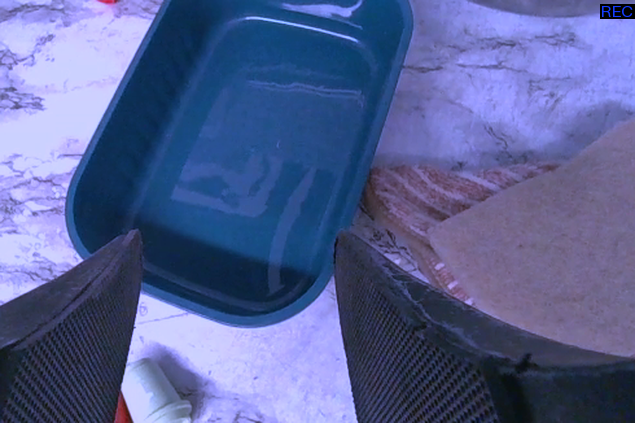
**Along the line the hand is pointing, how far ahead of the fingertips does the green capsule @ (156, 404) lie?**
8 millimetres

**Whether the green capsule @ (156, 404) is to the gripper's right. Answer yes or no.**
No

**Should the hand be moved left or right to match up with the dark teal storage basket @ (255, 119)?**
Right

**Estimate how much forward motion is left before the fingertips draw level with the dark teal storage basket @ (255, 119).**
196 millimetres

